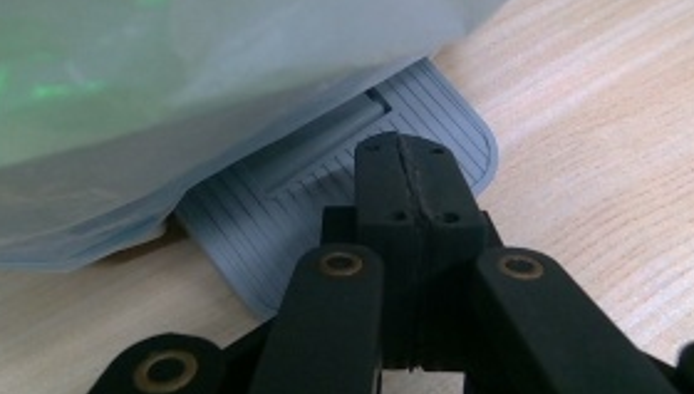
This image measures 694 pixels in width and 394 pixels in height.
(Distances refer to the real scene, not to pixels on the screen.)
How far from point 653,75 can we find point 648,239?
0.053m

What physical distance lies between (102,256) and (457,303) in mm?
73

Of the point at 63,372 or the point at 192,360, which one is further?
the point at 63,372

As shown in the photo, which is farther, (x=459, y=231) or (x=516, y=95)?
(x=516, y=95)

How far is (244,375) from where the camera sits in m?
0.064

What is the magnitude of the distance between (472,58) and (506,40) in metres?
0.013

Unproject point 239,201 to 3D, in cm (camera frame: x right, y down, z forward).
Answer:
(-2.4, 0.1, 12.0)

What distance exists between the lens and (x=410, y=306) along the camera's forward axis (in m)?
0.079

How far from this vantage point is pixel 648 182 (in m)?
0.133

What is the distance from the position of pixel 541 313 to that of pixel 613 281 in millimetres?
70

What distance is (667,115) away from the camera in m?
0.143

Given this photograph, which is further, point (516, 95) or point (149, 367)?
point (516, 95)

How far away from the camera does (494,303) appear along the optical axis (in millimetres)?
66

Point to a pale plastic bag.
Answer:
[140, 8]

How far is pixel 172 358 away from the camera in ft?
0.203

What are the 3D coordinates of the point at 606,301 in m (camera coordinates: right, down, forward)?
(0.056, 0.023, 0.118)

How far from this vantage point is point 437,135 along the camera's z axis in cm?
12.8

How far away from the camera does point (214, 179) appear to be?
12.2 cm
